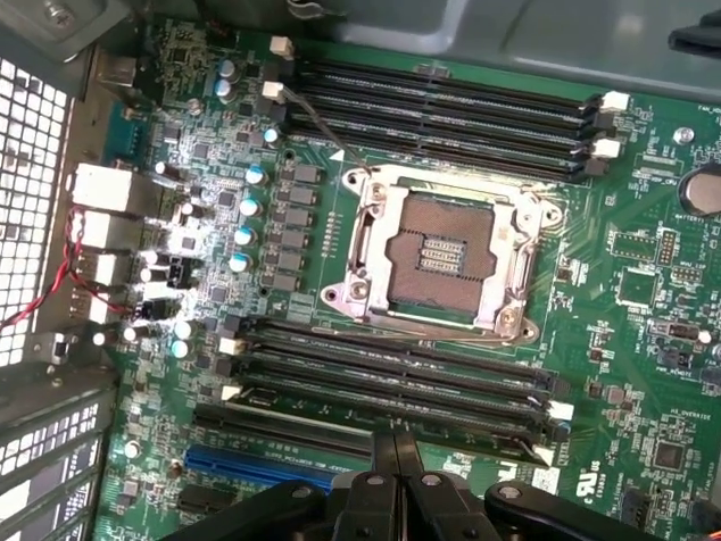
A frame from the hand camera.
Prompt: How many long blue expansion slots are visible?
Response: One

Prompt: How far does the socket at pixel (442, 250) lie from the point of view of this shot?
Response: 21.1 cm

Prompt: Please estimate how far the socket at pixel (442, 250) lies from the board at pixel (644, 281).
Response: 9.4 cm

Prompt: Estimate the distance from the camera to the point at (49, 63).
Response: 16.8 cm

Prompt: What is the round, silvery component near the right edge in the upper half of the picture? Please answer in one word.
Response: Battery

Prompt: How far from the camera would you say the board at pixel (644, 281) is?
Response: 20.6 cm

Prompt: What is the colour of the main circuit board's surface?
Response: Green

